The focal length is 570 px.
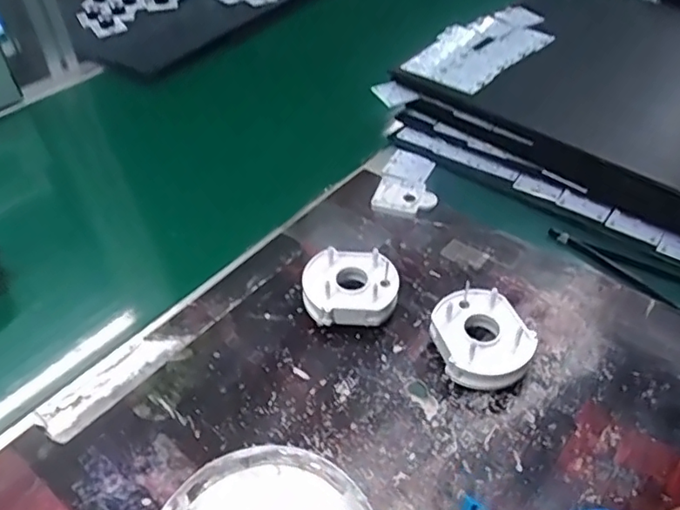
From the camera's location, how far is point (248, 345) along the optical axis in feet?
1.373

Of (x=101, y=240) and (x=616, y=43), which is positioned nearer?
(x=616, y=43)

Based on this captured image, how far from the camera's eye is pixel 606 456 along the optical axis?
354mm

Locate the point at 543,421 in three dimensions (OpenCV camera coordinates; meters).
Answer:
(0.132, 0.108, 0.370)

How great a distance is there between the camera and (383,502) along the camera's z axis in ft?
1.108

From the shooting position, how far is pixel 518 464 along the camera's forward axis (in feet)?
1.150

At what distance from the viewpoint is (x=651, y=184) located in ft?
1.532

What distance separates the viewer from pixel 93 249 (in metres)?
0.999

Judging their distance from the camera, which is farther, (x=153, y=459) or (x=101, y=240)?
(x=101, y=240)

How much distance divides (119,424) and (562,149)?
419 mm

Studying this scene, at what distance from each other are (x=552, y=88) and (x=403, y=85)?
9.50 inches

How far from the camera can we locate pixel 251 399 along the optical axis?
0.387 meters

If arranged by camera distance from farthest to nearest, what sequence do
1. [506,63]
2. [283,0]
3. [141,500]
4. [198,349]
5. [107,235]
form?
[107,235] > [283,0] > [506,63] > [198,349] > [141,500]

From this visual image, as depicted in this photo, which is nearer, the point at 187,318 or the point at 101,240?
the point at 187,318

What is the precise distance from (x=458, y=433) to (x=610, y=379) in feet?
0.385

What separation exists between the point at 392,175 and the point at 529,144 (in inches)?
5.14

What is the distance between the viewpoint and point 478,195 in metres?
0.543

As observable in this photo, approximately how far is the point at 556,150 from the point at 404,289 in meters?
0.196

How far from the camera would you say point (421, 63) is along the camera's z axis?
0.604 m

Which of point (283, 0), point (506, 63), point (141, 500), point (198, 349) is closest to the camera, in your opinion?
point (141, 500)

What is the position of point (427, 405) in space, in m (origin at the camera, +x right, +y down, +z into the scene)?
(0.058, 0.101, 0.380)

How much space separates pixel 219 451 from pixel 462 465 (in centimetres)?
15.2

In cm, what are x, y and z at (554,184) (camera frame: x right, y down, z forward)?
(19.9, -6.6, 52.8)
